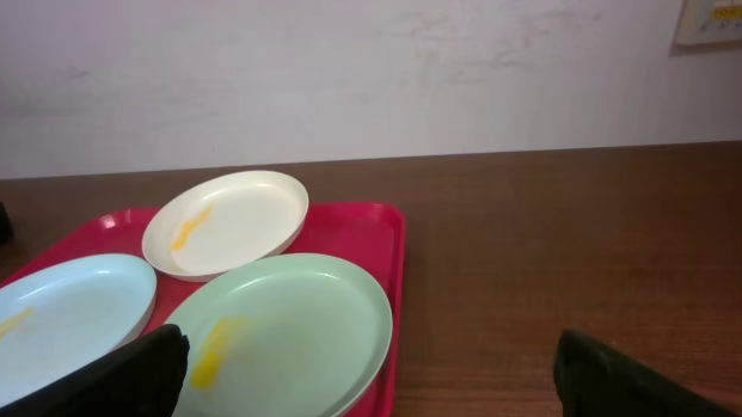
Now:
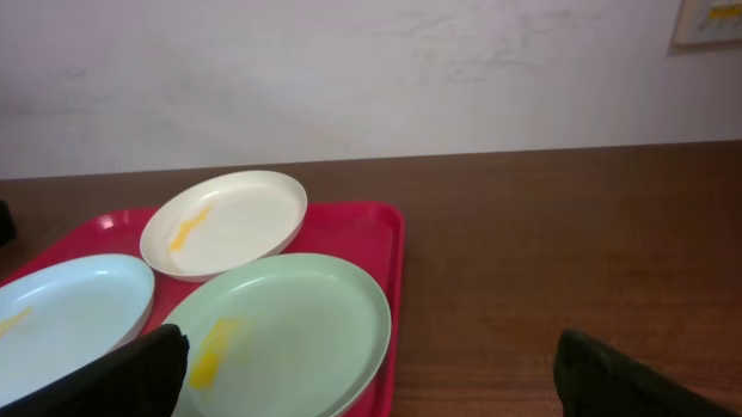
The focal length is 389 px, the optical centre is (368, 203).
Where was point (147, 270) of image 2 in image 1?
[149, 270]
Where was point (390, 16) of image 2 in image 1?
[391, 16]
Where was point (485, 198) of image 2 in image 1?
[487, 199]
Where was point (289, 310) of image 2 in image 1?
[291, 310]
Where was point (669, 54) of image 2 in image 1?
[671, 55]
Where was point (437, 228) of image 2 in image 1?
[439, 229]
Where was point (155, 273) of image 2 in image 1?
[157, 272]
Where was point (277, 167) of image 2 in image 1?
[279, 167]
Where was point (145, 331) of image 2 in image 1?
[146, 331]
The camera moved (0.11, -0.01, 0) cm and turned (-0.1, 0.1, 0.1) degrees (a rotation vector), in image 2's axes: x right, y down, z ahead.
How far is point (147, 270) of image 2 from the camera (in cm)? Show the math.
Match in image 1: (149, 270)
Lens distortion: small
With the camera's turn undone = (149, 270) rotated by (0.1, -0.1, -0.1) degrees = (148, 270)
Parallax in x = 148 - 147 = 1 px, too small to triangulate
Estimated depth: about 38.7 cm
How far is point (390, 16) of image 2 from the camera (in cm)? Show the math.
Match in image 1: (391, 16)
Lens distortion: small
With the camera's turn undone = (391, 16) rotated by (0.1, -0.1, -0.1) degrees = (390, 15)
Parallax in y = 15 - 16 = -1 px, too small to triangulate
Estimated depth: about 52.8 cm
